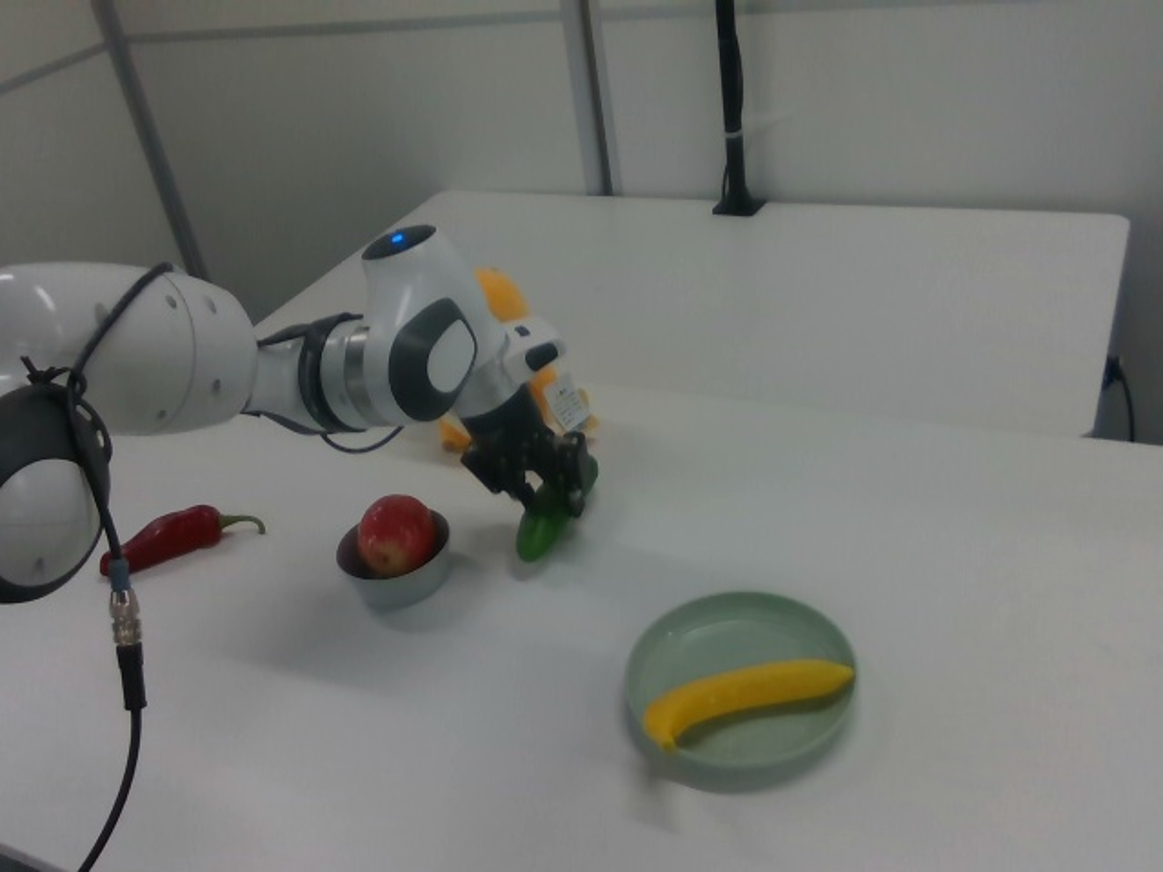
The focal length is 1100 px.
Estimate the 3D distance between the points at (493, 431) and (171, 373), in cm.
40.4
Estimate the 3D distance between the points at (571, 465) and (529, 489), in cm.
9.5
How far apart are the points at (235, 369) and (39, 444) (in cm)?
17.3
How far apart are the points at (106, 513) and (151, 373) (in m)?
0.101
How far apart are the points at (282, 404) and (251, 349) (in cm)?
20.2
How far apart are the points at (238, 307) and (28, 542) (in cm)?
23.7
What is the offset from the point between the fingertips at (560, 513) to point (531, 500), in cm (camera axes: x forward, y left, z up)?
0.0, 3.1, 1.3
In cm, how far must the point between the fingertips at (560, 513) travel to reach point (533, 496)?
3.4
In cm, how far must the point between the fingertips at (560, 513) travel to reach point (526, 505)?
3.8
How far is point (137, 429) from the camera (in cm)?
69.6
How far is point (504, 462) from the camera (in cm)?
110.2
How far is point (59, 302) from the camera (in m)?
0.628
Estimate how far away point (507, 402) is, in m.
1.046
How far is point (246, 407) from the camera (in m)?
0.898
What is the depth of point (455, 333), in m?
0.931
